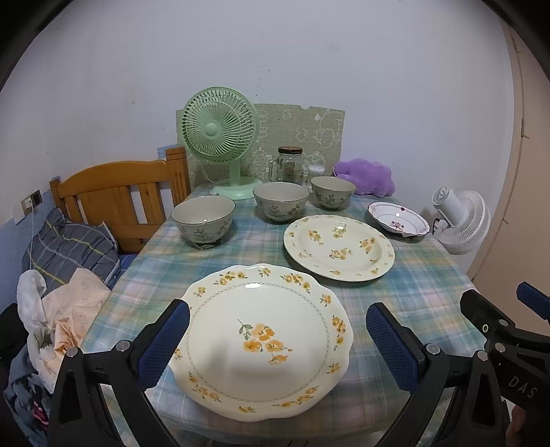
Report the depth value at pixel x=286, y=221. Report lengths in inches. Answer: The depth is 19.6 inches.
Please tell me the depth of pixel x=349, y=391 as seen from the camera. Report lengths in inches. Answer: 7.2 inches, roughly.
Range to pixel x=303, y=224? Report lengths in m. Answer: About 0.425 meters from the camera.
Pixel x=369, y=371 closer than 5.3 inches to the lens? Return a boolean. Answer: False
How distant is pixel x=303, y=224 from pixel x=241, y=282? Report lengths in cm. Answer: That's roughly 18.8 centimeters.
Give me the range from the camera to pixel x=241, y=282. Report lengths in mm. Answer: 299 millimeters or so.
